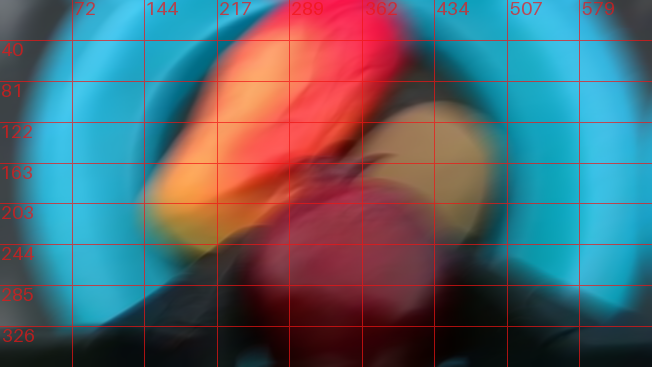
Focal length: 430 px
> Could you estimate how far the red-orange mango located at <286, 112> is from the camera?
13.6 cm
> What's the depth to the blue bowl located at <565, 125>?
14.3 cm
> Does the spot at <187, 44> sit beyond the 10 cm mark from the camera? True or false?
true
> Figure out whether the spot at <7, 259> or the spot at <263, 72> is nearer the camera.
the spot at <7, 259>
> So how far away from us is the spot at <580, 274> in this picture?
12.7 cm
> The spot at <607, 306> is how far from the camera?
11.8 cm
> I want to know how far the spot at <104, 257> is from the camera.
12.9 cm
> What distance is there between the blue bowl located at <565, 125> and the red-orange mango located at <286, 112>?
9.1 cm
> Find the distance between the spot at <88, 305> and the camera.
11.7 cm
